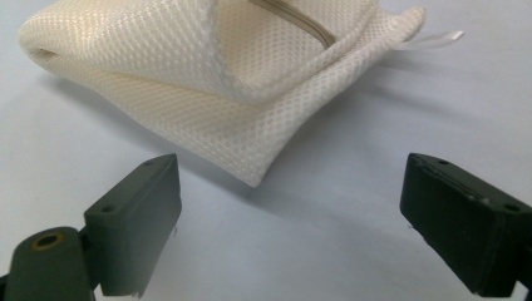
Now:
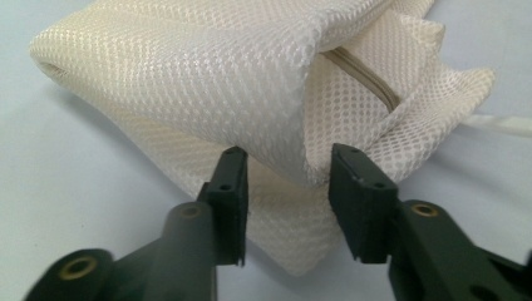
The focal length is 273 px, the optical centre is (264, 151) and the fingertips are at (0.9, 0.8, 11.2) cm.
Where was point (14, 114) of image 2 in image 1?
[11, 101]
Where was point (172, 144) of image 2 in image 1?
[144, 97]
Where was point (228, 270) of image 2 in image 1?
[202, 198]
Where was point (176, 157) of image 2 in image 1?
[147, 106]
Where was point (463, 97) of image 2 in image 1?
[396, 31]
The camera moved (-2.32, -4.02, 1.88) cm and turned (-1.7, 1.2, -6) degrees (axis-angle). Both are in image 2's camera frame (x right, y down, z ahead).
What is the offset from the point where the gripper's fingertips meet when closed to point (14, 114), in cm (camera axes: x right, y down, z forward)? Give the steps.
Match in image 1: (11, 101)
Lens distortion: small
Without the rotation = (11, 101) rotated by (1.7, -1.2, 6) degrees = (6, 64)
Parallax in y = 64 - 114 = -50 px
Pixels from centre = 64 - 151 = -87 px
Depth = (focal length * move down - pixels from centre * move ahead) / parallax = (273 * (-4.02) - (-87) * 1.88) / (-50) = (-1097.46 - (-163.56)) / (-50) = -933.9 / (-50) = 18.7 cm
Right of the camera ≈ -17.3 cm
Down from the camera ≈ -2.5 cm
Offset = (right, down, depth) - fingertips = (-17.3, -2.5, 18.7) - (0.9, 0.8, 11.2) = (-18.2, -3.3, 7.5) cm
Is that point where the fingertips would close? no
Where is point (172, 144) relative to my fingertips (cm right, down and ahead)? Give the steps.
Match in image 1: (144, 97)
Lens distortion: small
Without the rotation = (144, 97) rotated by (1.7, -1.2, 6) degrees = (143, 75)
Parallax in y = 75 - 144 = -69 px
Pixels from centre = 75 - 151 = -76 px
Depth = (focal length * move down - pixels from centre * move ahead) / parallax = (273 * (-4.02) - (-76) * 1.88) / (-69) = (-1097.46 - (-142.88)) / (-69) = -954.58 / (-69) = 13.8 cm
Right of the camera = (x - centre x) * depth / focal length = (172 - 264) * 13.8 / 273 = -4.7 cm
Down from the camera = (y - centre y) * depth / focal length = (144 - 151) * 13.8 / 273 = -0.4 cm
Offset = (right, down, depth) - fingertips = (-4.7, -0.4, 13.8) - (0.9, 0.8, 11.2) = (-5.6, -1.2, 2.6) cm
Is that point where the fingertips would close? no
